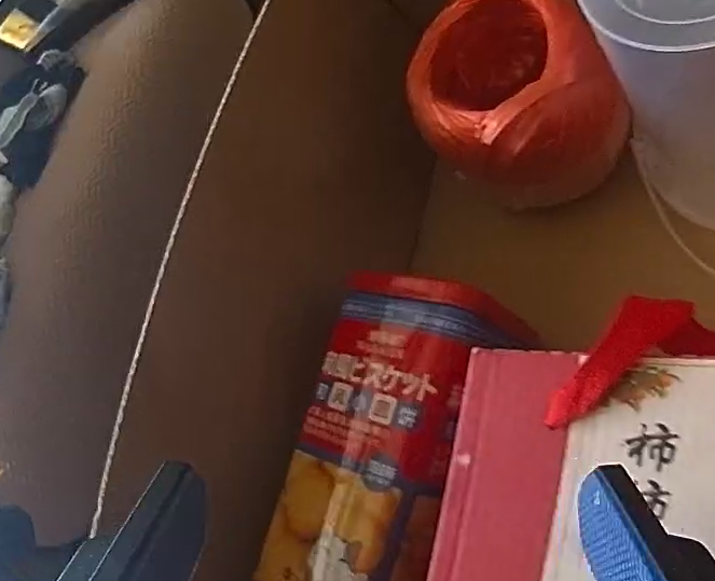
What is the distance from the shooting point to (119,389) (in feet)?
2.20

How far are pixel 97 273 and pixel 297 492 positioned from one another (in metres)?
0.49

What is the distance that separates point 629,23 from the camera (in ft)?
0.61

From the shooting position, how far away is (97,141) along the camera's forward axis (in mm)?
701

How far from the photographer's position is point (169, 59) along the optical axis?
28.26 inches

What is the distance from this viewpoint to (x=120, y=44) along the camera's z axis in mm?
763

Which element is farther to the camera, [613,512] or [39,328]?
[39,328]

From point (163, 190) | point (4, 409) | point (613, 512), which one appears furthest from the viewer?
point (163, 190)

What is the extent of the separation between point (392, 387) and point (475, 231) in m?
0.12

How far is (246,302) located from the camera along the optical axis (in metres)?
0.28

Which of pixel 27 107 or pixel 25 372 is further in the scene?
pixel 27 107

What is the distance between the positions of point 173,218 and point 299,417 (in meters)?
0.48

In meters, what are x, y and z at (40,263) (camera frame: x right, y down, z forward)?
(-0.357, -0.030, 0.686)

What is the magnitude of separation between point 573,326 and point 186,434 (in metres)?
0.17

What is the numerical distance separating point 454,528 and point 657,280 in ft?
0.49

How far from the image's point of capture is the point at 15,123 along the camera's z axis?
2.567 ft

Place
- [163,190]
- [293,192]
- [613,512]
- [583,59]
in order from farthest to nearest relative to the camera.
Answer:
[163,190] → [293,192] → [583,59] → [613,512]

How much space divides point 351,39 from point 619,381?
228 millimetres

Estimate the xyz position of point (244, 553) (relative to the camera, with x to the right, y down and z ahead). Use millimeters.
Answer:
(-50, 115, 272)

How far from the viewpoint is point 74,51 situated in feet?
3.00

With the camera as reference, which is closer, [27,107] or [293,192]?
[293,192]

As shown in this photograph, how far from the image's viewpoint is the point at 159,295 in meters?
0.25

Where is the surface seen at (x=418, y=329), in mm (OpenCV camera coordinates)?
(23, 15, 250)
